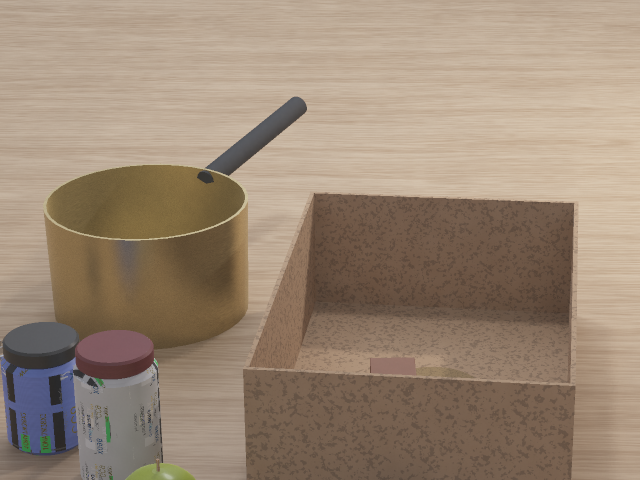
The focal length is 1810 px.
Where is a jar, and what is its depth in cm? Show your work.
Pixel: (117, 404)
Edge pixels: (76, 407), (159, 402)
Span in pixels = sqrt((159 - 76)**2 + (407 - 402)**2) = 83 px
True span ~ 6.8 cm
Depth = focal length * true span / span in pixels = 1810 * 6.8 / 83 = 148.3 cm
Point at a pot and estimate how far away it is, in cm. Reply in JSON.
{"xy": [156, 272], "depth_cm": 169.7}
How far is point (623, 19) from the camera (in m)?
2.724
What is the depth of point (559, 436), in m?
1.414
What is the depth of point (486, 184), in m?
2.112
